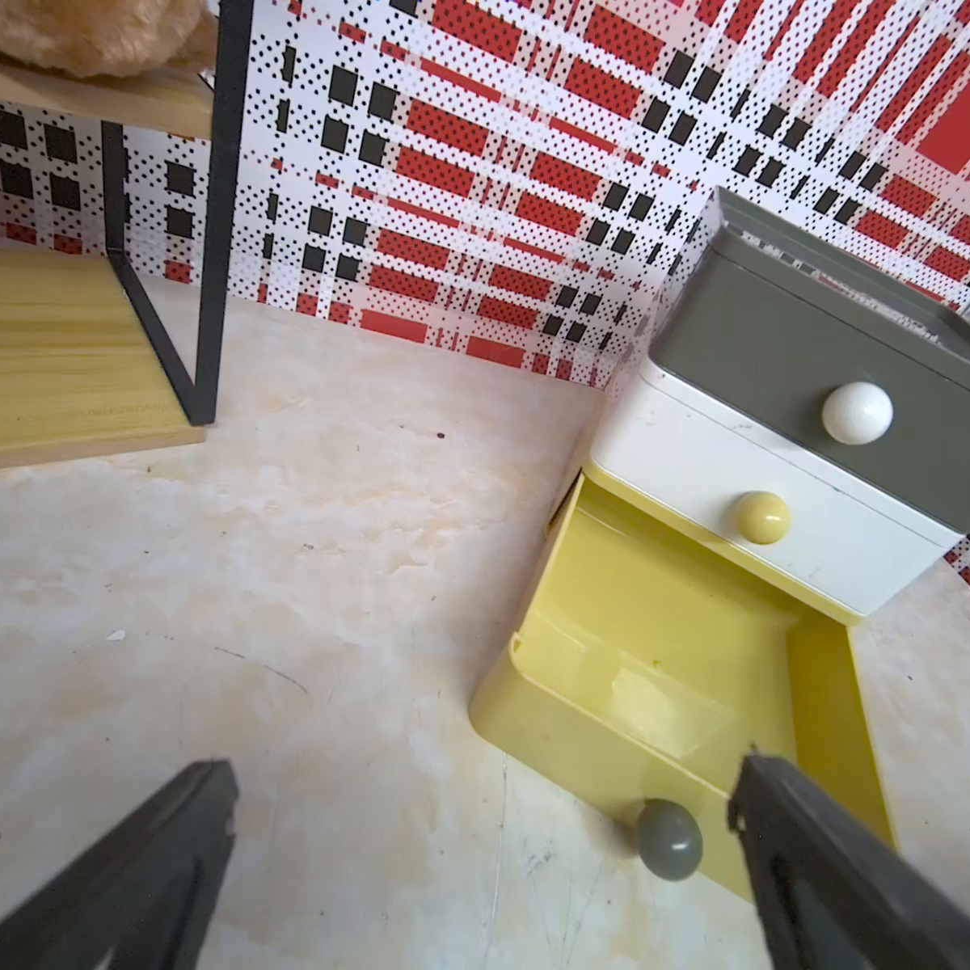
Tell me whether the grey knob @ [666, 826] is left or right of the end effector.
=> right
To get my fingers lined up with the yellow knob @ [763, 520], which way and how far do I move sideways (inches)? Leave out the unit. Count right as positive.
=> 6.1
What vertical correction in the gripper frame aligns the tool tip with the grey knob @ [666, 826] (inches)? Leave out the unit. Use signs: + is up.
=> -5.7
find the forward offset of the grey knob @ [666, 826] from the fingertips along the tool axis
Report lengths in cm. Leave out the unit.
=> 8.4
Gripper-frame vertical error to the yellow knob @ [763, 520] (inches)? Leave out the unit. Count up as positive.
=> -2.6
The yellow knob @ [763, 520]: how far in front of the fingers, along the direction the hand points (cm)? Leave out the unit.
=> 19.7
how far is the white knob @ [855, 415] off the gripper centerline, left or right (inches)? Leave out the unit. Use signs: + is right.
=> 7.0
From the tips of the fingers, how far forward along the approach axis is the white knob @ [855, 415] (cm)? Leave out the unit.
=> 18.3
